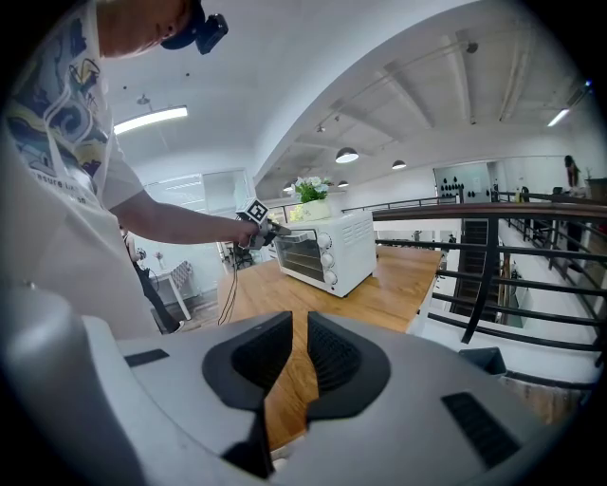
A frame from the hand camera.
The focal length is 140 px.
<question>Find the distance between pixel [332, 126] and the camera.</question>
<answer>Maybe 3.24 m.</answer>
<question>Out of pixel [330, 116] and pixel [244, 223], which is closer in?</question>
<answer>It's pixel [244, 223].</answer>
<question>Check whether the distance from the camera to pixel [267, 168] is below 7 m.</question>
<answer>yes</answer>
<question>Tell me the distance from the camera to pixel [393, 134].</question>
<answer>About 3.43 m from the camera.</answer>
<question>Report the depth value at pixel [363, 137].</question>
<answer>Somewhere near 3.80 m.</answer>
